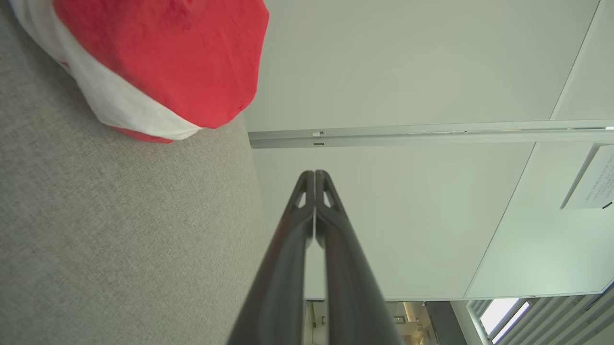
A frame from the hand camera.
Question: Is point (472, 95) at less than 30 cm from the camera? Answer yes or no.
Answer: no

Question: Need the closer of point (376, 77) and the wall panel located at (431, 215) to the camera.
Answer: Point (376, 77).

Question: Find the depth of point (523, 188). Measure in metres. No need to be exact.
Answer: About 0.82 m from the camera.

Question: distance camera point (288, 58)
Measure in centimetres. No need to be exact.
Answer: It's roughly 66 cm from the lens.

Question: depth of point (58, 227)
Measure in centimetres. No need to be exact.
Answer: Depth: 12 cm.

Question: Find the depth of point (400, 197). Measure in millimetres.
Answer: That's 899 mm.

